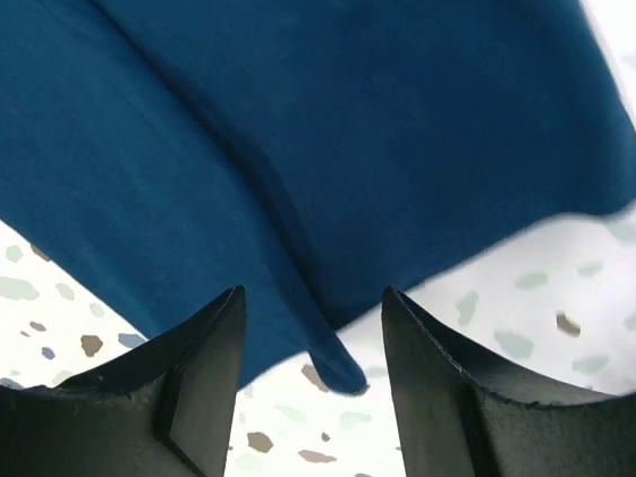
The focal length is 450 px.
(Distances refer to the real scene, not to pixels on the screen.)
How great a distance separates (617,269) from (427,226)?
0.072 m

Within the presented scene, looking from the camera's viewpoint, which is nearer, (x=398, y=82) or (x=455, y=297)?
(x=398, y=82)

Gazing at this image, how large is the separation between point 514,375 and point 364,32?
97 millimetres

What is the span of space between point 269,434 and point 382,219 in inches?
6.39

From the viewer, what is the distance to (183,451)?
80 mm

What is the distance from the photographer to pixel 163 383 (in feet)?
0.238

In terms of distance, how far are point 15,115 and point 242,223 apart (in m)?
0.087

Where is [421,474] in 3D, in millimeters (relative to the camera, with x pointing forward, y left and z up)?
(94, -22, -51)

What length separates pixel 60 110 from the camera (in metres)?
0.151

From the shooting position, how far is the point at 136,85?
0.142 meters

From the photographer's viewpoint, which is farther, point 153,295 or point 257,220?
point 153,295

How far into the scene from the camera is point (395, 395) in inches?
4.94

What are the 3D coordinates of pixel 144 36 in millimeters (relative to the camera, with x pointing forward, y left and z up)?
(133, 52, 60)

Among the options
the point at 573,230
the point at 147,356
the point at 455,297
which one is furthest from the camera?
the point at 455,297

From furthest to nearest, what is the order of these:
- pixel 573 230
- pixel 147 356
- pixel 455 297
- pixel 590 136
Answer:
1. pixel 455 297
2. pixel 573 230
3. pixel 590 136
4. pixel 147 356

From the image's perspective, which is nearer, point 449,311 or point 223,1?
point 223,1

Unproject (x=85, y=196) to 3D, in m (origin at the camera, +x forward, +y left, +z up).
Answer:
(0.171, 0.090, 0.016)

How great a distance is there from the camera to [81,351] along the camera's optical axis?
0.234m

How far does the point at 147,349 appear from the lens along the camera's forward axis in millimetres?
91

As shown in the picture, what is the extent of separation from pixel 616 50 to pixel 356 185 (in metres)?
0.081

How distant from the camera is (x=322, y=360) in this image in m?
0.199

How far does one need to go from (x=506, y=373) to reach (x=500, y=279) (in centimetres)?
9.9

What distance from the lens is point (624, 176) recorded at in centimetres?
12.1
